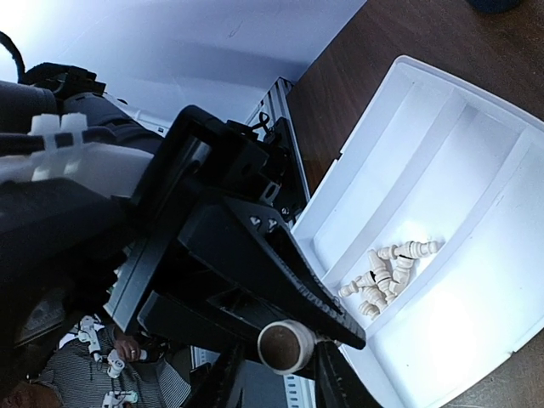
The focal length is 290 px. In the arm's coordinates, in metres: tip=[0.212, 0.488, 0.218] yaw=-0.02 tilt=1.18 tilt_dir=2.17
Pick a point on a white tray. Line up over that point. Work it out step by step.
White tray: pixel (440, 163)
Spot straight below the gripper: (280, 356)
Error right in the image ≈ 0.004 m
Error up in the image ≈ 0.148 m
Image right, in the arm's axes = (cos(yaw), sin(yaw)) = (cos(-0.02), sin(-0.02)) = (1.000, -0.020)
Image up, in the arm's axes = (-sin(yaw), cos(yaw)) = (0.020, 1.000)
Move = error right × image right + error up × image up = 0.004 × (1.000, -0.020) + 0.148 × (0.020, 1.000) = (0.007, 0.148) m
Target = tip + move = (0.212, 0.488) + (0.007, 0.148) = (0.219, 0.636) m
Length of the move = √(0.007² + 0.148²) = 0.148 m
Lined up to begin with (within 0.02 m)? 0.148 ≥ 0.02, so no
